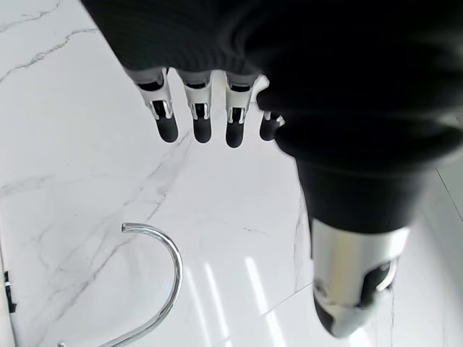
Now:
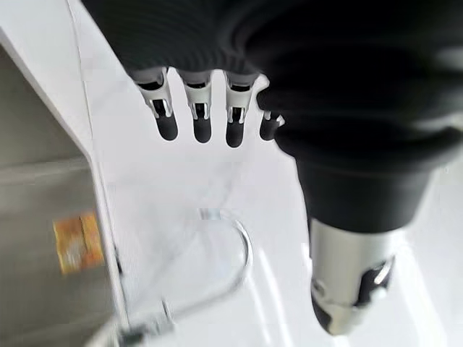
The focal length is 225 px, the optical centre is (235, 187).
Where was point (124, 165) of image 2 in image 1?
[27, 167]
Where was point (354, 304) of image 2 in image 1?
on the gripper
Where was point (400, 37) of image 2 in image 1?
on the gripper
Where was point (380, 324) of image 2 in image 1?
[316, 338]
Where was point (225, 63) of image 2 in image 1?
on the gripper
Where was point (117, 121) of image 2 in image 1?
[24, 112]
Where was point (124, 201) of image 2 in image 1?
[22, 212]
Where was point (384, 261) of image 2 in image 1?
on the gripper
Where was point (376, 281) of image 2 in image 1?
on the gripper
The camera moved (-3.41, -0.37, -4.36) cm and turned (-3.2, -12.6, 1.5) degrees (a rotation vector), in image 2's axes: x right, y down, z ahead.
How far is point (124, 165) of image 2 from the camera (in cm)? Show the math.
Same point in image 1: (27, 167)
Lens distortion: small
With the camera's turn undone = (27, 167) rotated by (3.2, 12.6, -1.5) degrees = (103, 162)
Parallax in x = 103 - 124 = -21 px
Pixels from centre = 103 - 235 = -132 px
Depth = (focal length * move right - pixels from centre * move ahead) / parallax = (225 * (-3.41) - (-132) * (-4.36)) / (-21) = (-767.25 - 575.52) / (-21) = -1342.77 / (-21) = 63.9 cm
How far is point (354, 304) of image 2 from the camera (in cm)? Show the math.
Same point in image 1: it moves with the camera, so can't triangulate
Estimated depth ≈ 7.4 cm
